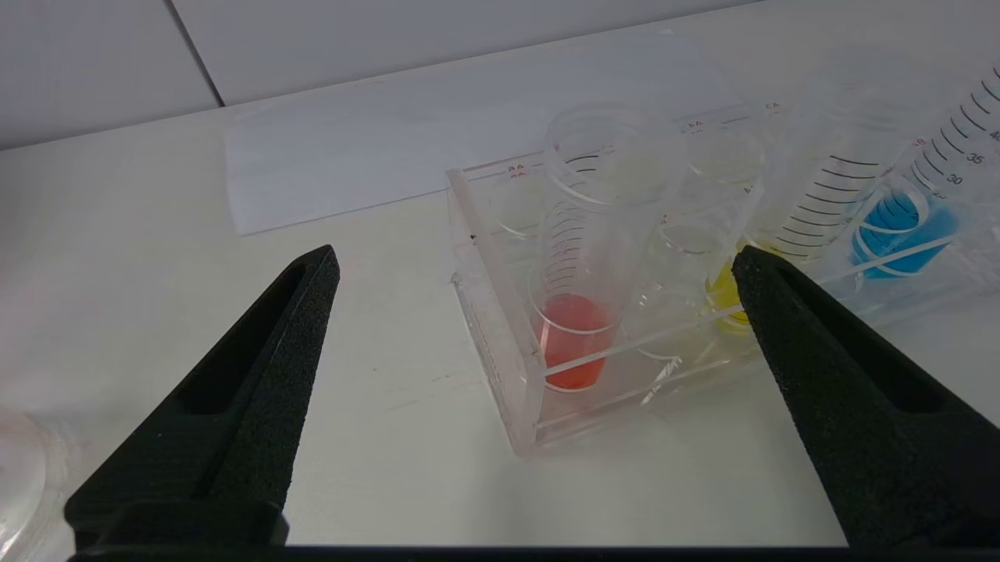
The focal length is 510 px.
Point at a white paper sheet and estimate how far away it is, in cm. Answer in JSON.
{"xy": [351, 157], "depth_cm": 28.1}
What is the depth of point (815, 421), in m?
0.09
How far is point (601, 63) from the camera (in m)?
0.33
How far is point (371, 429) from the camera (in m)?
0.20
